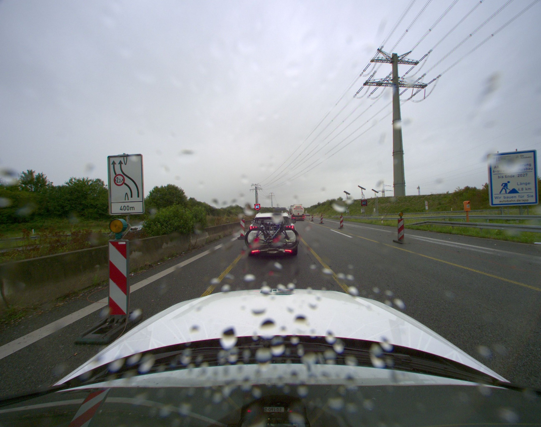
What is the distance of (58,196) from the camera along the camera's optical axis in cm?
4371

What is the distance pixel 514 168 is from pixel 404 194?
64818mm

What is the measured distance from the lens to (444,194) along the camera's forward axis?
53.0m

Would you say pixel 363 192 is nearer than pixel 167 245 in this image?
No

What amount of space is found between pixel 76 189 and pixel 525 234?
69.5 meters

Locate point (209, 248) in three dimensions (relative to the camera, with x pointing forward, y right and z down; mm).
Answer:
(9089, -2892, 1602)

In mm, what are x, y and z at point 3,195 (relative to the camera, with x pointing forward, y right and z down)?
(37994, -50925, -3143)

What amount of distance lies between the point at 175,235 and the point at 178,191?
217ft

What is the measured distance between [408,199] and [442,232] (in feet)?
173

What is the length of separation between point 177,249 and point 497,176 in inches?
923

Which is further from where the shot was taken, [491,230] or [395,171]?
[395,171]

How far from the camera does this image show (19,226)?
37751 millimetres

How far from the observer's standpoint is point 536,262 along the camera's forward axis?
5.77 m

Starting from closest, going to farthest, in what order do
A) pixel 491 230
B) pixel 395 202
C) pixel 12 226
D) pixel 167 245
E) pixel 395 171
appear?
1. pixel 167 245
2. pixel 491 230
3. pixel 12 226
4. pixel 395 202
5. pixel 395 171

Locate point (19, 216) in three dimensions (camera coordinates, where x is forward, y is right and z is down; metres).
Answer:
(37.85, -47.71, 0.72)

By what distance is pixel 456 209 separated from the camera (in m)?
46.5

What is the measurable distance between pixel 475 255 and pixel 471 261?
1312mm

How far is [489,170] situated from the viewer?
16.0m

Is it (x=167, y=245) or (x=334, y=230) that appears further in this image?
(x=334, y=230)

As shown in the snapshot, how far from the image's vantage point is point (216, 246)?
9641 mm

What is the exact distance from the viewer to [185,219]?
8303 millimetres

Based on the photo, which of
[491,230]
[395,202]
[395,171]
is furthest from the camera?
[395,171]

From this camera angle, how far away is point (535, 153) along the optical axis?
15507 mm
